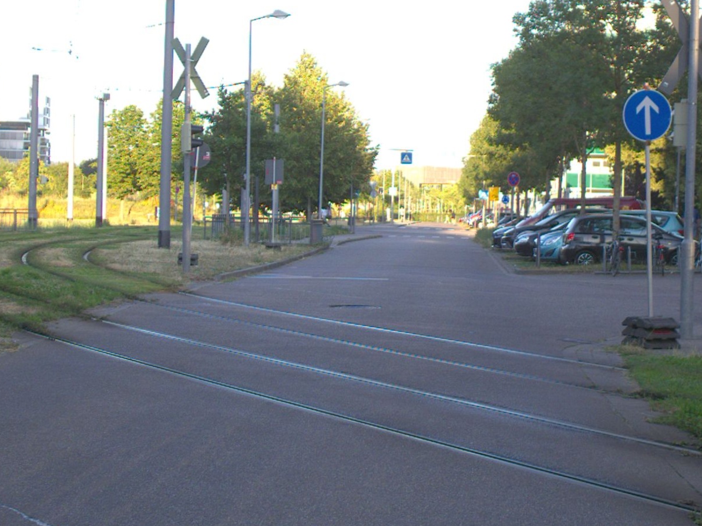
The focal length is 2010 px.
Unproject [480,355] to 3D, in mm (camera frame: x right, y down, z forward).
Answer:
(1337, 948, 20853)

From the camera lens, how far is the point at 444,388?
17026mm

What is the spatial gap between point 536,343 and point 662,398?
6.55 metres

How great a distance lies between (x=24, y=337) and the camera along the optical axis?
21404 mm

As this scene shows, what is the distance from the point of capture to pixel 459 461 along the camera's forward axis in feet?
39.9

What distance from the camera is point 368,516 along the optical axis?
32.7 ft

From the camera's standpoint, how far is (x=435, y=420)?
1457 centimetres

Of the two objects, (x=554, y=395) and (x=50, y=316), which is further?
(x=50, y=316)

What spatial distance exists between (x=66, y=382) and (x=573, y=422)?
4379mm

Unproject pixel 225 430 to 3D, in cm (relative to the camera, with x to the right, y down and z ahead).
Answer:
(-84, 112, 1348)

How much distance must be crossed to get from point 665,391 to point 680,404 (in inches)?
41.2

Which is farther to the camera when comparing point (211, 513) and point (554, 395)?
point (554, 395)

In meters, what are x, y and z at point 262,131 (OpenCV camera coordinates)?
(-2.86, -4.19, 64.66)

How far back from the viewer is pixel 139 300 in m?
29.0

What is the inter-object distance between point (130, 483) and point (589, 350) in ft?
39.4

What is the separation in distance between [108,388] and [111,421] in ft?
8.07

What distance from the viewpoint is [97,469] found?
11330mm

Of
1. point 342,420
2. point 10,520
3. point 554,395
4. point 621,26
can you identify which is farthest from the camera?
point 621,26

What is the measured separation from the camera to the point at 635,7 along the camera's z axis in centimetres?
5093

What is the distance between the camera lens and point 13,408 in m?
14.5

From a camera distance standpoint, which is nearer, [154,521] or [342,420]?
[154,521]

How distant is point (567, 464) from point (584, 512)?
2045mm

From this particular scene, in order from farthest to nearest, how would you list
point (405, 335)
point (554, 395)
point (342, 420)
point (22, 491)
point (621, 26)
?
point (621, 26)
point (405, 335)
point (554, 395)
point (342, 420)
point (22, 491)
